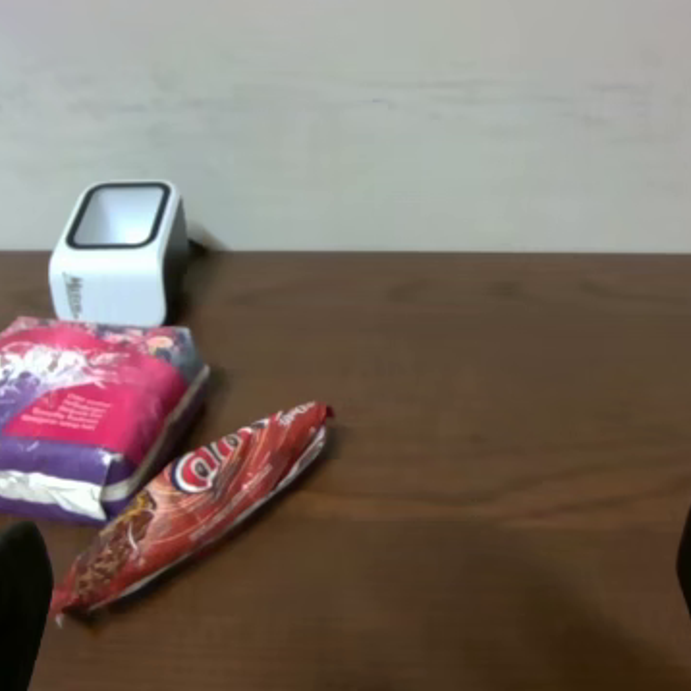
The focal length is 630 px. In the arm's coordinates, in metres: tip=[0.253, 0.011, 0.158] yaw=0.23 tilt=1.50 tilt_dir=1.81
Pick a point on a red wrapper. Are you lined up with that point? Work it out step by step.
Red wrapper: pixel (222, 479)
Going straight down, the gripper lands: below the picture
Gap right in the picture ~ -0.068 m
Gap up in the picture ~ 0.166 m
Picture right, in the arm's axes = (cos(yaw), sin(yaw)) = (cos(0.23), sin(0.23)) = (0.974, 0.228)
Picture up, in the arm's axes = (-sin(yaw), cos(yaw)) = (-0.228, 0.974)
Move = gap right * picture right + gap up * picture up = -0.068 * (0.974, 0.228) + 0.166 * (-0.228, 0.974) = (-0.104, 0.146) m
New position = tip + move = (0.253, 0.011) + (-0.104, 0.146) = (0.149, 0.157) m
Length of the move = sqrt((-0.104)**2 + 0.146**2) = 0.179 m
Lined up (within 0.02 m)? 0.179 >= 0.02, so no
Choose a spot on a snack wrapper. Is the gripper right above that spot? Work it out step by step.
Snack wrapper: pixel (41, 433)
Going straight down, the gripper lands: below the picture
Gap right in the picture ~ -0.153 m
Gap up in the picture ~ 0.171 m
Picture right, in the arm's axes = (cos(yaw), sin(yaw)) = (cos(0.23), sin(0.23)) = (0.974, 0.228)
Picture up, in the arm's axes = (-sin(yaw), cos(yaw)) = (-0.228, 0.974)
Move = gap right * picture right + gap up * picture up = -0.153 * (0.974, 0.228) + 0.171 * (-0.228, 0.974) = (-0.188, 0.132) m
New position = tip + move = (0.253, 0.011) + (-0.188, 0.132) = (0.065, 0.143) m
Length of the move = sqrt((-0.188)**2 + 0.132**2) = 0.230 m
Lined up (within 0.02 m)? 0.230 >= 0.02, so no
